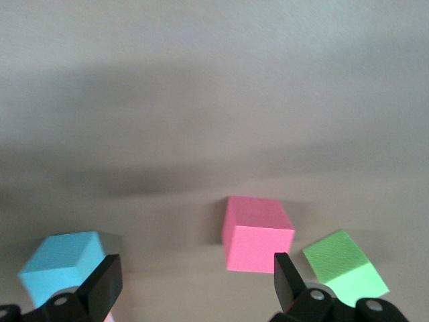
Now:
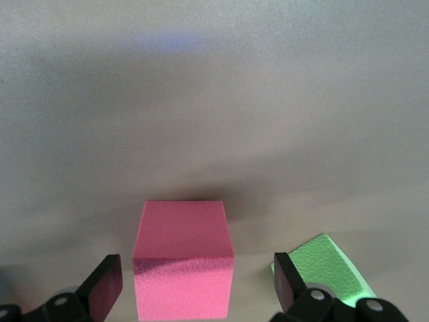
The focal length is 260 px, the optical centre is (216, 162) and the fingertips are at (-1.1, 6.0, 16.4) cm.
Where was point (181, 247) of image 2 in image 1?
[260, 221]
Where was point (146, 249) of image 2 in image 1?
[240, 220]
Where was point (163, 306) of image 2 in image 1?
[245, 260]
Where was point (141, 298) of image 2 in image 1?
[233, 252]
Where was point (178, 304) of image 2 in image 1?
[255, 259]
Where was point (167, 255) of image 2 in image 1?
[254, 224]
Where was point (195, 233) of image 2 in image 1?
[267, 215]
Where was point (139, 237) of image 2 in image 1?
[233, 214]
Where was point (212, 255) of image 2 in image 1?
[280, 227]
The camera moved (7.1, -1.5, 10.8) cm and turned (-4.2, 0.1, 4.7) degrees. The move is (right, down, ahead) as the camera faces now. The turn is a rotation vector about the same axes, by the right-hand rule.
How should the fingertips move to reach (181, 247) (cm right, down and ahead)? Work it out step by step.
In image 1: (260, 221)
Lens distortion: small
Corrected for the turn = (260, 221) rotated by (4.2, -0.1, -4.7) degrees = (263, 198)
Disparity in x = 263 - 181 = 82 px
Pixels from centre = 263 - 216 = 47 px
Depth = (focal length * move right - pixels from centre * move ahead) / disparity = (260 * 7.1 - 47 * 10.8) / 82 = (1846 - 507.6) / 82 = 1338.4 / 82 = 16.3 cm
Right of the camera = (x - centre x) * depth / focal length = (181 - 216) * 16.3 / 260 = -2.2 cm
Down from the camera = (y - centre y) * depth / focal length = (247 - 162) * 16.3 / 260 = 5.3 cm
From the fingertips = (right, down, depth) - fingertips = (-2.2, 5.3, 16.3) - (-1.1, 6.0, 16.4) = (-1.1, -0.7, -0.1) cm
Between the fingers? yes
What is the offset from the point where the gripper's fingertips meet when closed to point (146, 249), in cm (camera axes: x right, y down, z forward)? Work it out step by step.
In image 1: (240, 220)
Lens distortion: small
Corrected for the turn = (240, 220) rotated by (4.2, -0.1, -4.7) degrees = (243, 198)
Disparity in x = 243 - 146 = 97 px
Pixels from centre = 243 - 216 = 27 px
Depth = (focal length * move right - pixels from centre * move ahead) / disparity = (260 * 7.1 - 27 * 10.8) / 97 = (1846 - 291.6) / 97 = 1554.4 / 97 = 16.0 cm
Right of the camera = (x - centre x) * depth / focal length = (146 - 216) * 16.0 / 260 = -4.3 cm
Down from the camera = (y - centre y) * depth / focal length = (249 - 162) * 16.0 / 260 = 5.4 cm
From the fingertips = (right, down, depth) - fingertips = (-4.3, 5.4, 16.0) - (-1.1, 6.0, 16.4) = (-3.2, -0.6, -0.4) cm
Between the fingers? maybe
